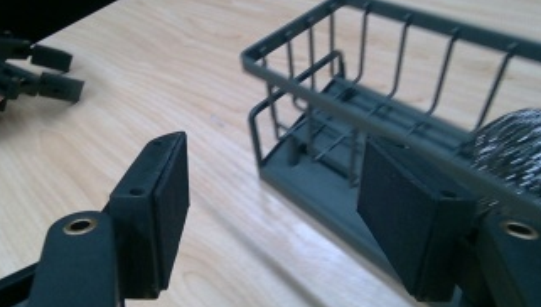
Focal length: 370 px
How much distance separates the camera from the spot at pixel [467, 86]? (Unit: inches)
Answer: I'd estimate 12.3 in.
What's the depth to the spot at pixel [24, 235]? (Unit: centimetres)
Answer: Roughly 25.8 cm from the viewpoint.
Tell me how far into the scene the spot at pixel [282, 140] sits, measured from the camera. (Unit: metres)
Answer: I'd estimate 0.257 m.
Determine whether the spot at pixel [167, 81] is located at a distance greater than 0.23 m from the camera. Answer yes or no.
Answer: Yes
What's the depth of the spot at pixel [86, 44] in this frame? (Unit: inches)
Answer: It's 17.6 in away.
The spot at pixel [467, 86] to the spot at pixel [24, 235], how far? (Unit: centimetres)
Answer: Looks like 36.7 cm.
